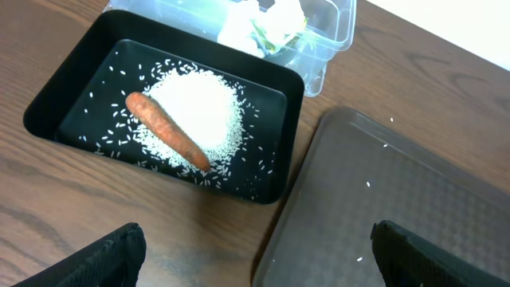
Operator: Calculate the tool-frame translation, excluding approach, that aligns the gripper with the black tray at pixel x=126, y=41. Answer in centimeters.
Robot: left 18.2 cm / up 4.3 cm
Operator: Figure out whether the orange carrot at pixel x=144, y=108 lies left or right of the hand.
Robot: left
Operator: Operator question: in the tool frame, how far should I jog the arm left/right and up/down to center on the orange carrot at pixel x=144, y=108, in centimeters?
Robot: left 12.8 cm / down 2.1 cm
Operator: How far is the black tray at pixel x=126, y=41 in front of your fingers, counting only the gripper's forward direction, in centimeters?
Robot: 31.3 cm
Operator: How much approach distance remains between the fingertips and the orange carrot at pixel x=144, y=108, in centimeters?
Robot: 21.2 cm
